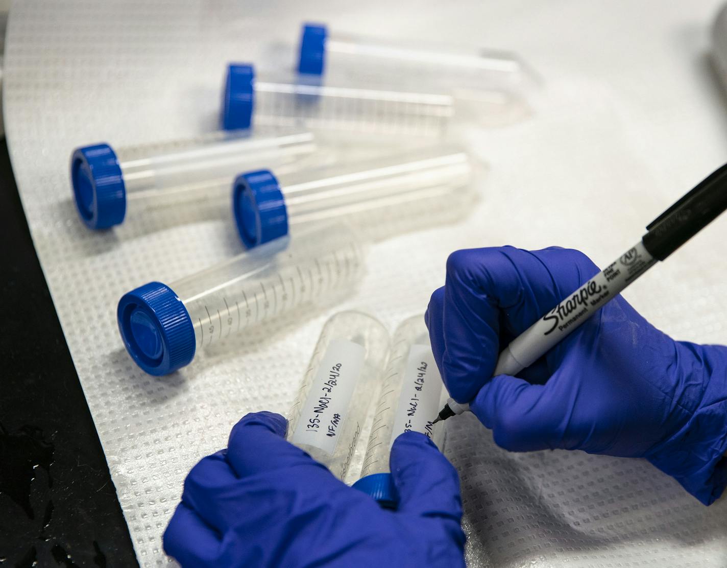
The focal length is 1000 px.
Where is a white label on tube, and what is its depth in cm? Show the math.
Location: (330, 396)
Edges: (313, 445), (350, 341)
Size in pixels = √((350 − 313)² + (445 − 341)²) = 110 px
True size ≈ 4.1 cm
Distance from the camera = focal length × true size / size in pixels = 1000 × 4.1 / 110 = 37.3 cm
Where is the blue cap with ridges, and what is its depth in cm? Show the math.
Location: (156, 329)
Edges: (138, 287), (175, 370)
Size in pixels = √((175 − 138)² + (370 − 287)²) = 91 px
True size ≈ 3.5 cm
Distance from the camera = focal length × true size / size in pixels = 1000 × 3.5 / 91 = 38.5 cm
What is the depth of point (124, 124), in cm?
49.1
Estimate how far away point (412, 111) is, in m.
0.52
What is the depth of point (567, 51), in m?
0.55
